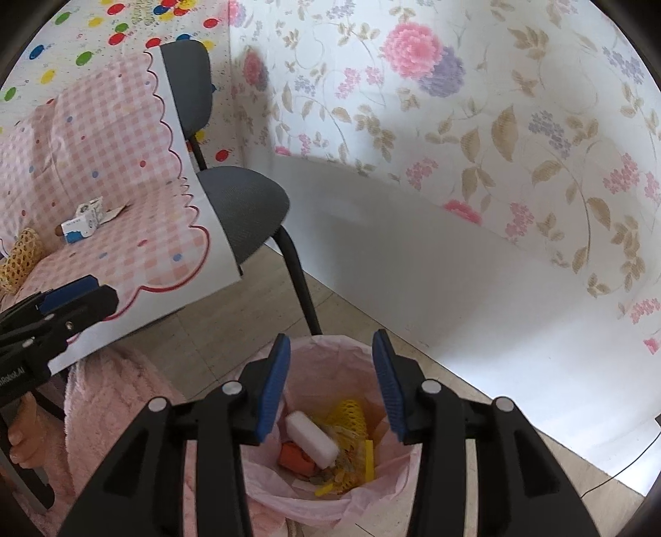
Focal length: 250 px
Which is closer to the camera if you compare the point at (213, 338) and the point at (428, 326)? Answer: The point at (428, 326), by the look of it.
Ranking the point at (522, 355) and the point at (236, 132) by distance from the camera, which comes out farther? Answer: The point at (236, 132) is the farther one.
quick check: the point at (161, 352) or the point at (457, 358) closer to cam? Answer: The point at (457, 358) is closer to the camera.
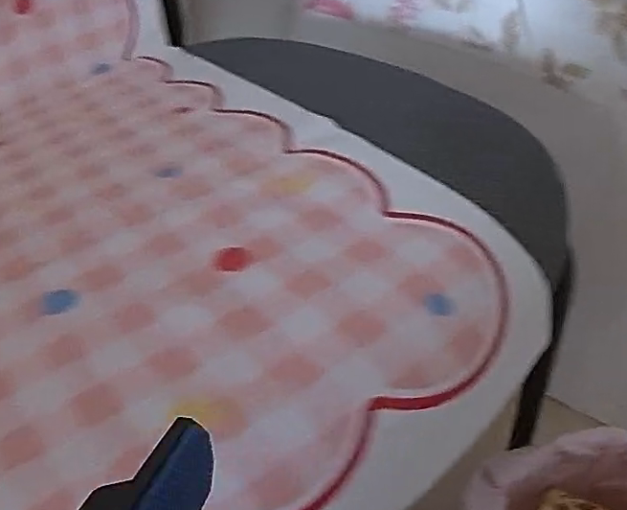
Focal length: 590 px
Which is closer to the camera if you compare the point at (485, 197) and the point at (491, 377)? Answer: The point at (491, 377), by the look of it.
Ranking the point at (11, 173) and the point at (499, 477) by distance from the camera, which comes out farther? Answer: The point at (499, 477) is the farther one.
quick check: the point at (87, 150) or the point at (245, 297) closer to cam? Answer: The point at (245, 297) is closer to the camera.
